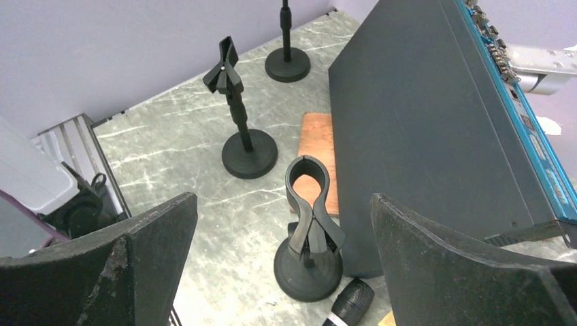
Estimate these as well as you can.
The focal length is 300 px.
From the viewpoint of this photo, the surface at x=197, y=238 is 50.4 cm away.
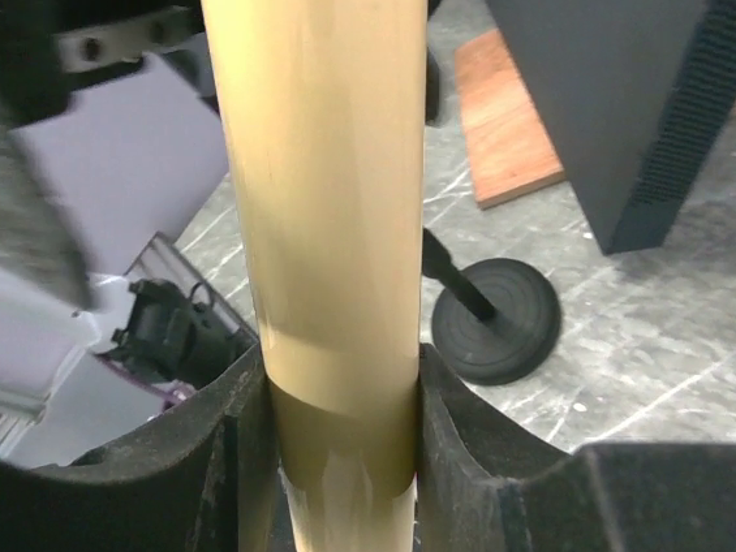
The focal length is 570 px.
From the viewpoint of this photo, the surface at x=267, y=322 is 10.3 cm away.
